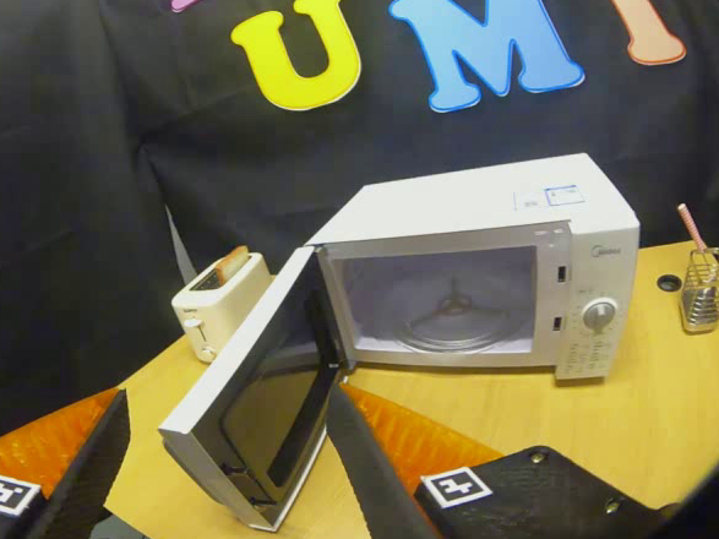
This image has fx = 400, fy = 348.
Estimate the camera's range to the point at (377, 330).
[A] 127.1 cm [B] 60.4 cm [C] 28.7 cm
B
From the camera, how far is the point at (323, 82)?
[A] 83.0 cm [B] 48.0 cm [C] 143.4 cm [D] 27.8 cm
A
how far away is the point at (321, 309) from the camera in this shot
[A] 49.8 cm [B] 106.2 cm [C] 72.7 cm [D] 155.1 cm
A
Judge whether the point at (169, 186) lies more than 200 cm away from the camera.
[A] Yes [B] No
B
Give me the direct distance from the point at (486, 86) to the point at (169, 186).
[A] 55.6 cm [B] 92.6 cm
B
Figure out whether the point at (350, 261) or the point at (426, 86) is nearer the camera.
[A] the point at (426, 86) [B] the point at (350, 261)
B
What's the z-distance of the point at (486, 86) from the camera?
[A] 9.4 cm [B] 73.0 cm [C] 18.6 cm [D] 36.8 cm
B
